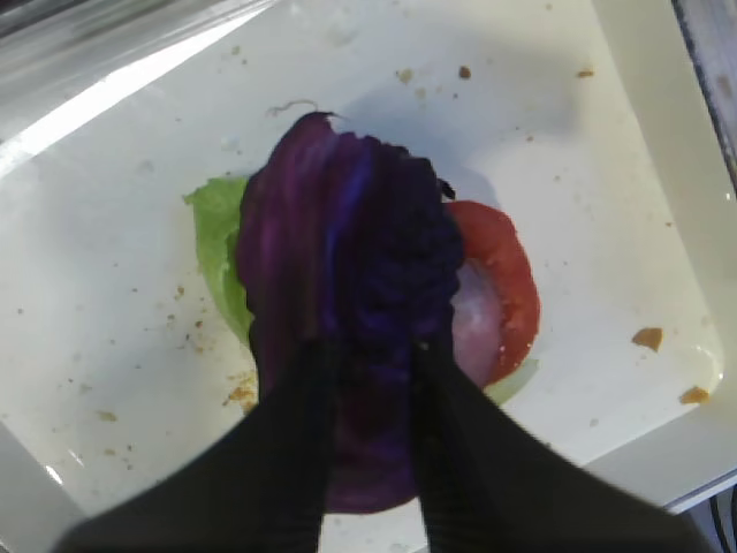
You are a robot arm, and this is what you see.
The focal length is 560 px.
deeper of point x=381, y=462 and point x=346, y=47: point x=346, y=47
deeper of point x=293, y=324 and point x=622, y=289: point x=622, y=289
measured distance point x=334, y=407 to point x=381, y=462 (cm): 1.8
